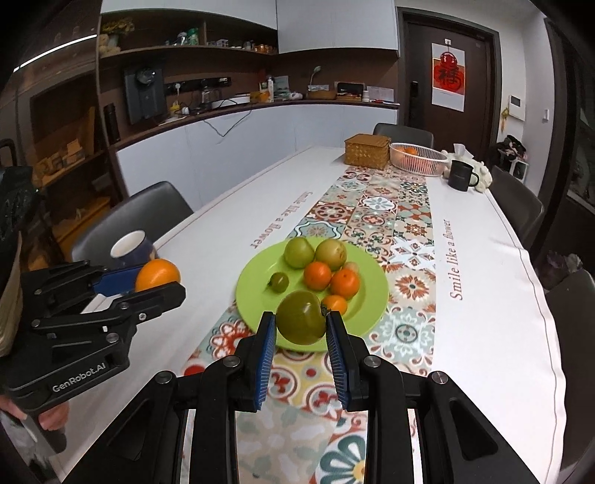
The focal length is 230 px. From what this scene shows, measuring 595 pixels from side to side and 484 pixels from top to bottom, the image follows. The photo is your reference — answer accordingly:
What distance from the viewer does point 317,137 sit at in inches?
70.47

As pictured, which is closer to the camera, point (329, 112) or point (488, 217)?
point (488, 217)

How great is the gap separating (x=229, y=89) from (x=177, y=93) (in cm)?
55.4

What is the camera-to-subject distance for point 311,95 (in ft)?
5.430

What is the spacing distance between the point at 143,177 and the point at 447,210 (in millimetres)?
1141

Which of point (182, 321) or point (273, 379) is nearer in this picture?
point (273, 379)

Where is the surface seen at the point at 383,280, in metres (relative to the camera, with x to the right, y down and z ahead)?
(0.118, 0.035, 0.314)

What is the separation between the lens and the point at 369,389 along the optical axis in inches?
2.57

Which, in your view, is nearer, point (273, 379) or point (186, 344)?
point (273, 379)

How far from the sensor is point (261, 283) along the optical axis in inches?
13.31

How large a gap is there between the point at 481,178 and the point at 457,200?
0.799 ft

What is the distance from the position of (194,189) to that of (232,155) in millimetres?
343

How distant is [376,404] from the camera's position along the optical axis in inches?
2.13

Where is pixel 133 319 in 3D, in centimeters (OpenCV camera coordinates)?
(-8.7, 3.3, 9.3)

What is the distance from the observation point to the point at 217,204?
59.0 cm

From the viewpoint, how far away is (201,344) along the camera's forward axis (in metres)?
0.266

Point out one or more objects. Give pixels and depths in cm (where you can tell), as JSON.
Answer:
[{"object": "dark blue mug", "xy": [132, 244]}, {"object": "green fruit", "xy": [300, 322], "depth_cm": 10.4}, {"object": "green plate", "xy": [257, 283], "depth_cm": 33.4}]

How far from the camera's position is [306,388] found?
0.726 ft
